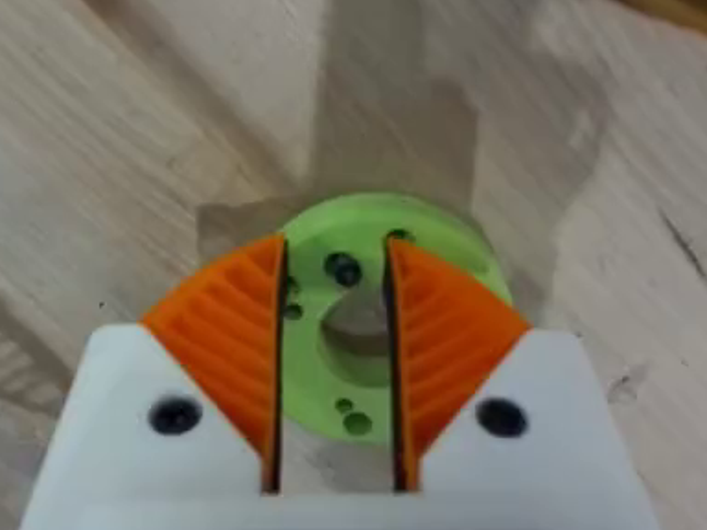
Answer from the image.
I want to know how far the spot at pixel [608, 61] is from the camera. 19.7 centimetres
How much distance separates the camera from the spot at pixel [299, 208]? 21.7 centimetres
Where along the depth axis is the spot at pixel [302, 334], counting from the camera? 21.8 centimetres
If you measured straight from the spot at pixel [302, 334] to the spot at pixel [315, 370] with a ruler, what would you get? 1.6 centimetres
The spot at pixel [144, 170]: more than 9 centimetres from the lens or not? yes
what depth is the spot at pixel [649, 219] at 21.9 centimetres
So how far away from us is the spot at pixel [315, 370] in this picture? 22.6 centimetres
